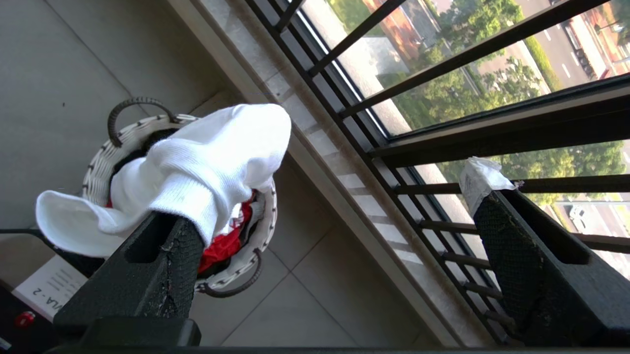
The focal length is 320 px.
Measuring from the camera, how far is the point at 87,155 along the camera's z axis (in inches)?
30.19

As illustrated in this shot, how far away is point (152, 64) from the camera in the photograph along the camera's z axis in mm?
794

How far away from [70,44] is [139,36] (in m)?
0.149

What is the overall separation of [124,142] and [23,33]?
418mm

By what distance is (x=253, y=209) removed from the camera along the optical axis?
27.64 inches

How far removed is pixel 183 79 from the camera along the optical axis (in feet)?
2.685

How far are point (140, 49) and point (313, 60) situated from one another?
18.54 inches

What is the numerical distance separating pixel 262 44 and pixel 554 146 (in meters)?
0.544

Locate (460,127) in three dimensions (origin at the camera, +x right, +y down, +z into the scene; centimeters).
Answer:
(25.1, -9.2, 54.0)

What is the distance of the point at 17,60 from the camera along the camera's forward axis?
27.66 inches

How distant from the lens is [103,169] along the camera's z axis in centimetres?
56.4

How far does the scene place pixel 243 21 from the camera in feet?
2.092

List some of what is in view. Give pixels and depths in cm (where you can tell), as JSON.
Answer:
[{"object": "laundry basket", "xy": [100, 162], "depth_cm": 55.6}, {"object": "red garment", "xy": [221, 245], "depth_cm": 64.2}, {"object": "small white scrap", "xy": [480, 179]}]

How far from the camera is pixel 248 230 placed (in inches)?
27.28

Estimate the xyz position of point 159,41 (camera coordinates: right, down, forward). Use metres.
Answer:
(-0.389, -0.352, 0.794)
